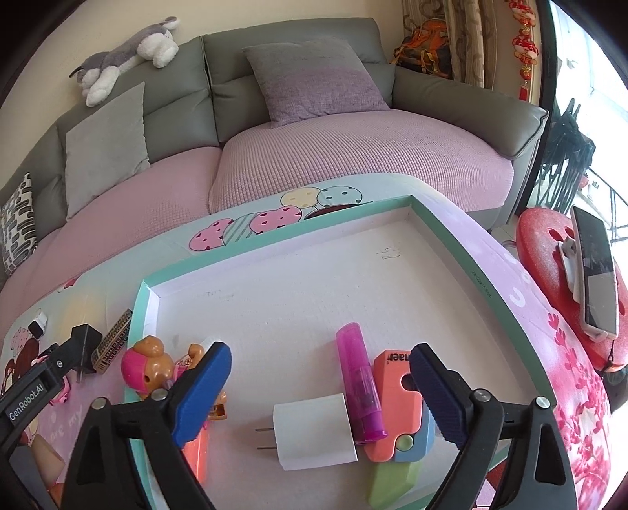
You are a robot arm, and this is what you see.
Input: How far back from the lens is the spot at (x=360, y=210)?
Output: Roughly 22.0 centimetres from the viewpoint.
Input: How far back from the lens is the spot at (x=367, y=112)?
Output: Roughly 62.9 centimetres from the viewpoint.
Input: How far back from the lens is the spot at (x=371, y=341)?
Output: Roughly 16.7 centimetres from the viewpoint.
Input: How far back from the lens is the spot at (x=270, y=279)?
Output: Roughly 21.3 centimetres from the viewpoint.
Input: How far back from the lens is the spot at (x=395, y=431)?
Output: Roughly 10.8 centimetres from the viewpoint.
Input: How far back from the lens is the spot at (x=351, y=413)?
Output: Roughly 11.8 centimetres from the viewpoint.
